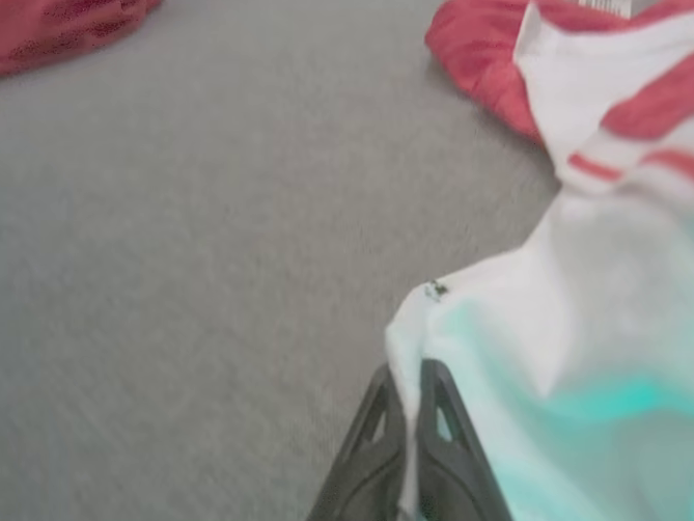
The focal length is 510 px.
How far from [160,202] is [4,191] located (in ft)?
0.306

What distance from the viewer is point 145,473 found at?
0.130 metres

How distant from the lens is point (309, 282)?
6.41 inches

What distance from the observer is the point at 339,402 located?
0.422 feet

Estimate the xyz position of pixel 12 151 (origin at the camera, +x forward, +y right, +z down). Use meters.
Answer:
(0.288, -0.169, -0.054)

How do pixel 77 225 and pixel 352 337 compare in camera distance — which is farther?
pixel 77 225

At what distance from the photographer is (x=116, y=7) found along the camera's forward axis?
33.3cm

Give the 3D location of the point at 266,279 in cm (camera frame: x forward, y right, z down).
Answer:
(16.9, -2.6, 0.7)

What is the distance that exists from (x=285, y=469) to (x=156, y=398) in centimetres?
4.8

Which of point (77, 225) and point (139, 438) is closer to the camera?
point (139, 438)

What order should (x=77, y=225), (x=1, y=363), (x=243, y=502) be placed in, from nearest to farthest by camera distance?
(x=243, y=502) < (x=1, y=363) < (x=77, y=225)

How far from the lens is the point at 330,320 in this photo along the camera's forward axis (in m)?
0.149

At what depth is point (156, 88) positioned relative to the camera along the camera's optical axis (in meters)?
0.308

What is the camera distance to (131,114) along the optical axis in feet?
0.947

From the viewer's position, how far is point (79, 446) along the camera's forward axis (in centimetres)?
14.2

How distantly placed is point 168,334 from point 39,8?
9.89 inches

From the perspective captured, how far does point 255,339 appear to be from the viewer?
152 millimetres

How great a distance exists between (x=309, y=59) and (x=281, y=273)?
0.541 ft

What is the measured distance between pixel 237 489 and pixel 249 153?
0.492ft

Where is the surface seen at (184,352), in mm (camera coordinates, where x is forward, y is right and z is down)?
(155, -48, 28)

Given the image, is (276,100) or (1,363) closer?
(1,363)

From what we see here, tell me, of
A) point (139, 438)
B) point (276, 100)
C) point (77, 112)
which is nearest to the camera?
point (139, 438)

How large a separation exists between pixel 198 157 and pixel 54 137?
10.0cm
